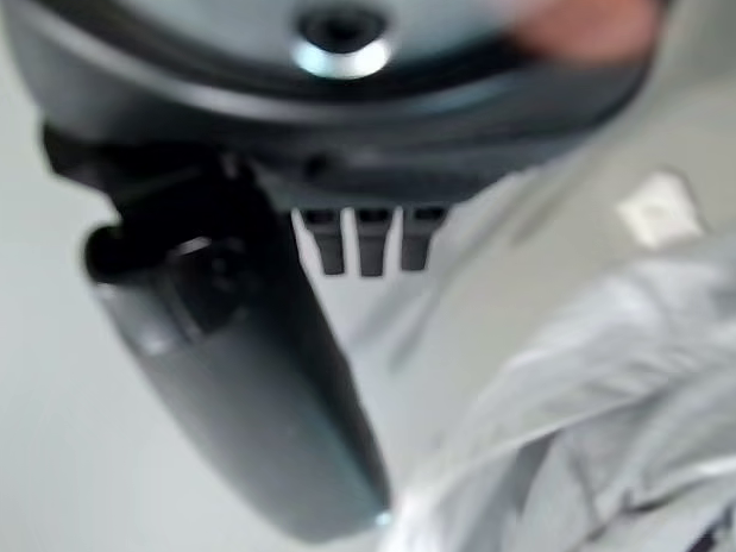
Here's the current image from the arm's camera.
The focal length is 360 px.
- How far is the surface at (259, 31) from me, looking through this camera?
- 4.3 cm
- Which is more close to camera, the surface at (173, 26) or the surface at (379, 463)?
- the surface at (173, 26)
- Guess how far the surface at (519, 29) is from the lens.
- 4.4 cm
- Camera distance of the surface at (169, 312)?
- 5.6 cm
